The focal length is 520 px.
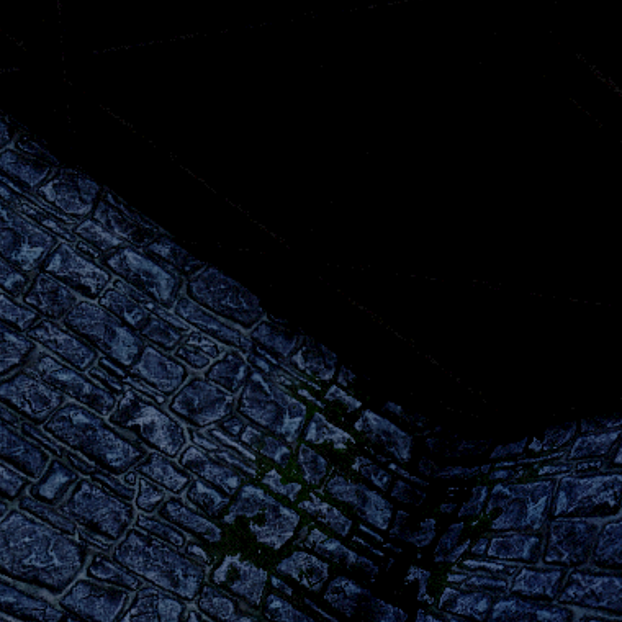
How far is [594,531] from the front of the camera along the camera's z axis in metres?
4.00

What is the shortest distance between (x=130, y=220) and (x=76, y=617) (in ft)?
14.4

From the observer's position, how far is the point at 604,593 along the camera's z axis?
3.55m

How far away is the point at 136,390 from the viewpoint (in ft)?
18.4

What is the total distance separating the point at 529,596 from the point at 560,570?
33 centimetres

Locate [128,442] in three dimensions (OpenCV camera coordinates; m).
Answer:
(-1.97, 1.44, 5.38)

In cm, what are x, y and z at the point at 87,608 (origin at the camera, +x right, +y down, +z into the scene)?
(-219, 291, 466)

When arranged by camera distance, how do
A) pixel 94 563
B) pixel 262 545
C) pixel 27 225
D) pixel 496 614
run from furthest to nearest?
pixel 27 225 → pixel 262 545 → pixel 94 563 → pixel 496 614

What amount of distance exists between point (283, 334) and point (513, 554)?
346 cm

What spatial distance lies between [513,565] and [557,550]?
0.46 metres

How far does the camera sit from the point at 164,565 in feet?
16.6

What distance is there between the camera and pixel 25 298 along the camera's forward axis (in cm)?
555

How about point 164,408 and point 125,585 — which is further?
point 164,408

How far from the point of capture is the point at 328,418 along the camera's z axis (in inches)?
249

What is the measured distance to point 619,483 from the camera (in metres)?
4.14

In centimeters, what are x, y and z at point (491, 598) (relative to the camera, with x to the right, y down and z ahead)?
(157, 252, 437)

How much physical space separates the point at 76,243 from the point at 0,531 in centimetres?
318

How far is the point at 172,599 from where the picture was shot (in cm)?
495

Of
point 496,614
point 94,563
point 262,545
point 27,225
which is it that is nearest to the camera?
point 496,614

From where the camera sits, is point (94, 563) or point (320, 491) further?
point (320, 491)

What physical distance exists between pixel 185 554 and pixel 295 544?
123cm

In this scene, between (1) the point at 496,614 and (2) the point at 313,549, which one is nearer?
(1) the point at 496,614

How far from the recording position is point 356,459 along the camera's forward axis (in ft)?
20.6
